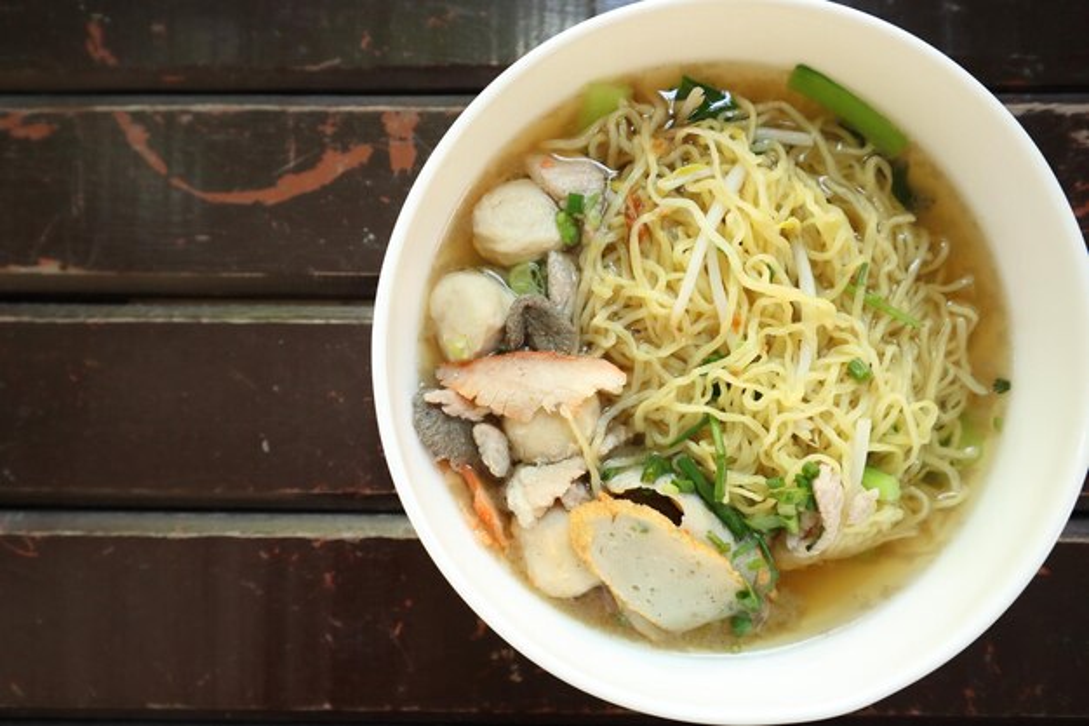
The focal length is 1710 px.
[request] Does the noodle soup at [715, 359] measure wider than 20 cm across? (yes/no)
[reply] No
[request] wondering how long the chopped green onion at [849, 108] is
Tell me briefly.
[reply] About 3.4 cm, I think.
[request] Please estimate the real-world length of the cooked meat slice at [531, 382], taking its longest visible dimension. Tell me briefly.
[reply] Probably 4.7 cm.
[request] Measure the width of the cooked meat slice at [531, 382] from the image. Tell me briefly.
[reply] I'd put it at 1.7 cm.
